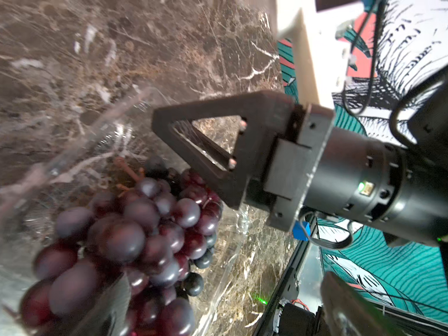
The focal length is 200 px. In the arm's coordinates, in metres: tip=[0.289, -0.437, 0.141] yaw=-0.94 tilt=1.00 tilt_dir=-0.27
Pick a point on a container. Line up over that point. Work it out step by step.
Container: at (2, 228)
Where the gripper would land: (115, 241)
Offset right in the picture ≈ -0.067 m
Offset up in the picture ≈ 0.020 m
Picture right, in the arm's axes = (cos(yaw), sin(yaw)) = (cos(-0.94), sin(-0.94)) = (0.590, -0.808)
Picture up, in the arm's axes = (-sin(yaw), cos(yaw)) = (0.808, 0.590)
Move = offset right * picture right + offset up * picture up = -0.067 * (0.590, -0.808) + 0.020 * (0.808, 0.590) = (-0.023, 0.066) m
Target = tip + move = (0.289, -0.437) + (-0.023, 0.066) = (0.266, -0.371) m
Distance to move = sqrt((-0.023)^2 + 0.066^2) = 0.070 m
Already lined up (within 0.02 m)? 0.070 >= 0.02, so no
